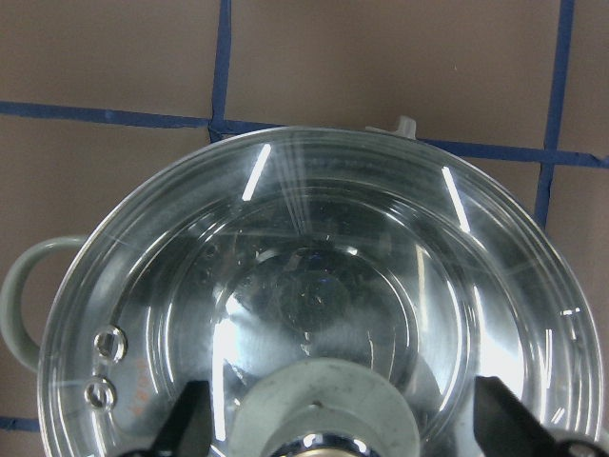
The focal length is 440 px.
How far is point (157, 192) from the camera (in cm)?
18.7
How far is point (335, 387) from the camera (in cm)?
15.4
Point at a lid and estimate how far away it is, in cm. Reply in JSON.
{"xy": [284, 247], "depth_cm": 24.0}
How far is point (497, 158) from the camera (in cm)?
31.5
